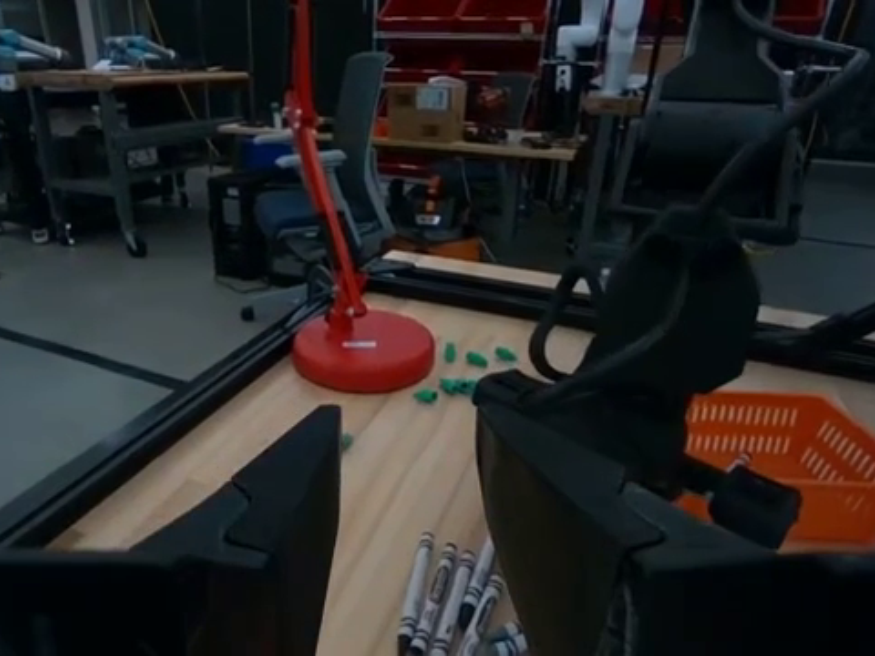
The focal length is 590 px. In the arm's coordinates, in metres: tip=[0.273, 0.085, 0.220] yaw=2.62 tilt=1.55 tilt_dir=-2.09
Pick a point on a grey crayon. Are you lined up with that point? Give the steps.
Grey crayon: pixel (438, 589)
Going straight down, the gripper lands: below the picture
Error right in the picture ≈ 0.038 m
Error up in the picture ≈ 0.173 m
Picture right, in the arm's axes = (cos(yaw), sin(yaw)) = (cos(2.62), sin(2.62)) = (-0.867, 0.498)
Picture up, in the arm's axes = (-sin(yaw), cos(yaw)) = (-0.498, -0.867)
Move = error right * picture right + error up * picture up = 0.038 * (-0.867, 0.498) + 0.173 * (-0.498, -0.867) = (-0.119, -0.131) m
New position = tip + move = (0.273, 0.085) + (-0.119, -0.131) = (0.154, -0.046) m
Distance to move = sqrt((-0.119)^2 + (-0.131)^2) = 0.177 m
Lined up (within 0.02 m)? 0.177 >= 0.02, so no
